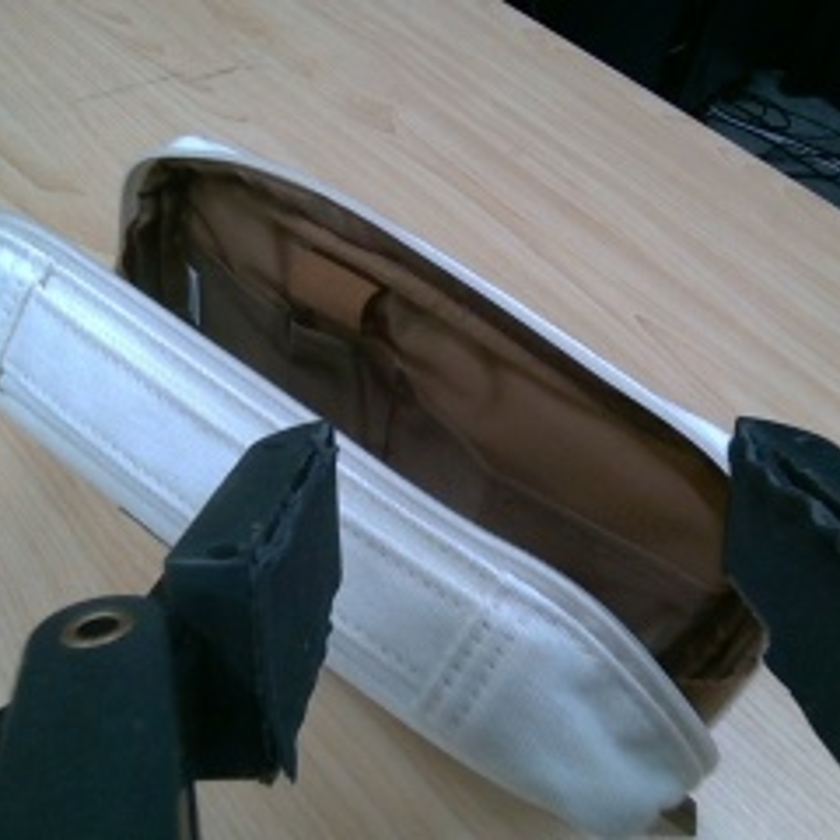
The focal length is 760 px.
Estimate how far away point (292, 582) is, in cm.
7.5
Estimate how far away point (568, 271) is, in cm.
36.2
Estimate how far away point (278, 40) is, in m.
0.455
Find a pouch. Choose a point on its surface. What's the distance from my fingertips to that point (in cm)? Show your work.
Where the fingertips would meet: at (531, 463), depth ≈ 11.2 cm
Pouch: at (547, 631), depth ≈ 13.0 cm
Ahead = object depth - fingertip depth = 13.0 - 11.2 = 1.8 cm
Right of the fingertips ≈ 0.4 cm
Down from the fingertips ≈ 3.0 cm
Straight-line distance = sqrt(ahead^2 + right^2 + down^2) = sqrt(1.8^2 + 0.4^2 + 3.0^2) = 3.5 cm
